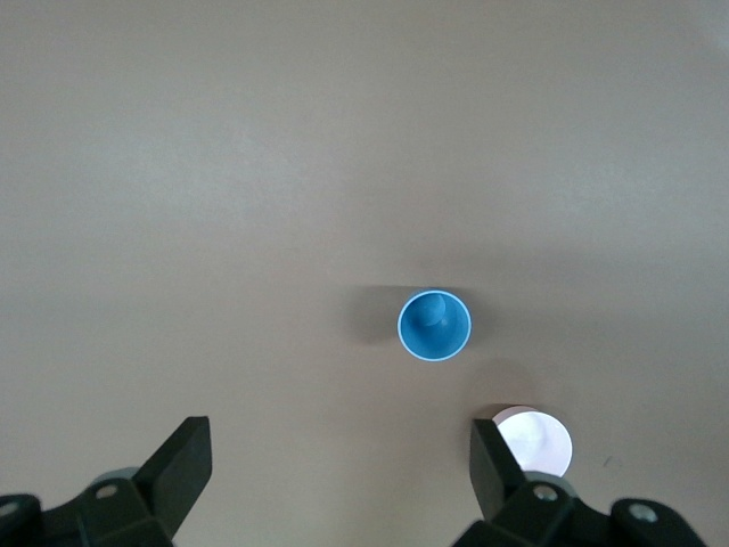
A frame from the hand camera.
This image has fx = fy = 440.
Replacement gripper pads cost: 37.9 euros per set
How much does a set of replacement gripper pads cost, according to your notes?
A set of replacement gripper pads costs 37.9 euros.
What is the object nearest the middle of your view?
It is a blue cup.
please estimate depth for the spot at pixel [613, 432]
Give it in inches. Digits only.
25.0
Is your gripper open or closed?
Open
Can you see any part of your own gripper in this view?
Yes, its dark fingers are visible along the bottom of the view.
